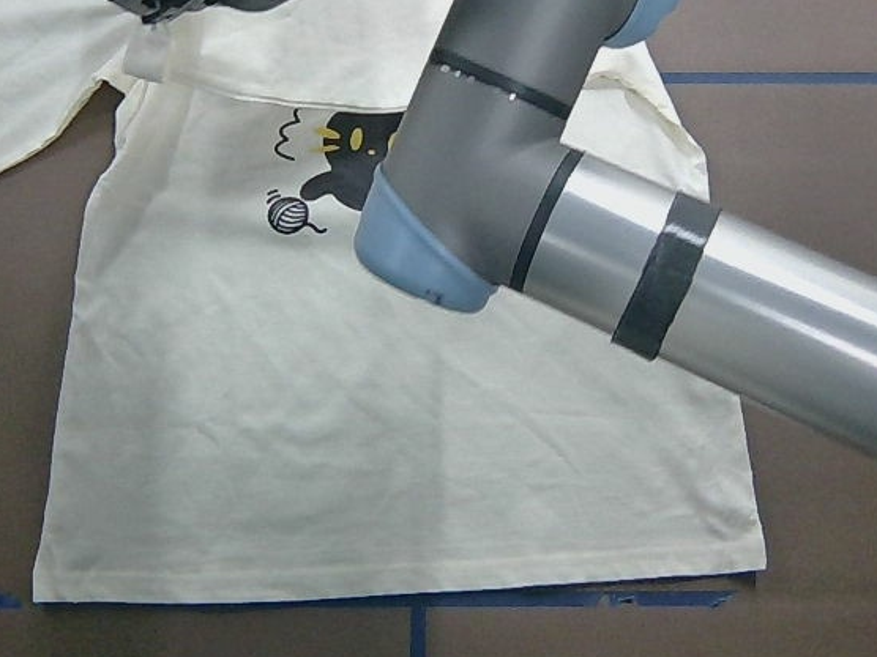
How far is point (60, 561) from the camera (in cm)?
75.6
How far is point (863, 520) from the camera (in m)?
0.78
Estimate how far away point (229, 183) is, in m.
0.86
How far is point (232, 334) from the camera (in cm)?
81.8
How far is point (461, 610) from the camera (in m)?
0.76
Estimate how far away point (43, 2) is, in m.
0.91
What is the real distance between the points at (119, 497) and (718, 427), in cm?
43.0
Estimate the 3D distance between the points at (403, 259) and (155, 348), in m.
0.37
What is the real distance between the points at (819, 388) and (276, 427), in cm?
43.4
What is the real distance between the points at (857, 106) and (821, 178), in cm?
7.5
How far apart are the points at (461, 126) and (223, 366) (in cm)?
37.9
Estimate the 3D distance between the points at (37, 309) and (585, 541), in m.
0.44
